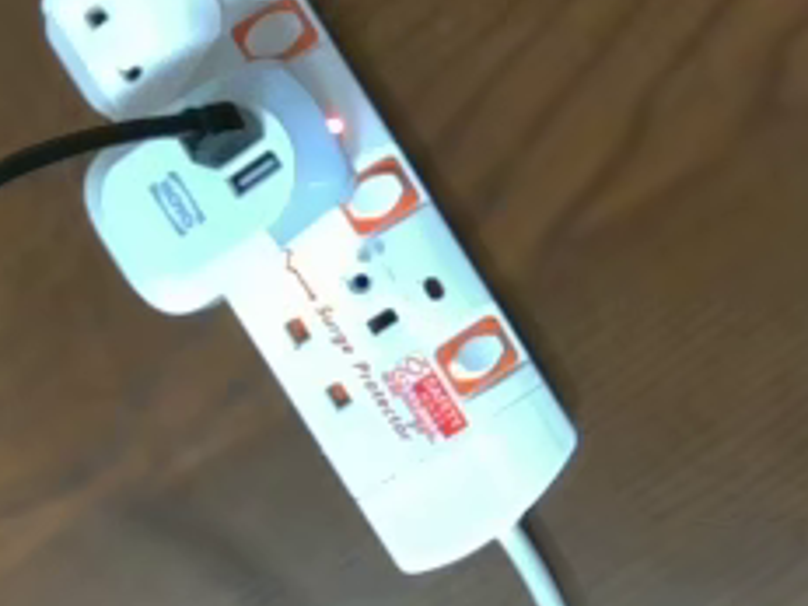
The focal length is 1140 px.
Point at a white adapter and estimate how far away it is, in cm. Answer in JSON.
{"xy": [278, 225], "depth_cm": 29.8}
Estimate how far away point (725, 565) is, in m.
0.351
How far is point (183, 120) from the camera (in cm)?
29.3
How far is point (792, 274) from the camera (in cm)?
33.5
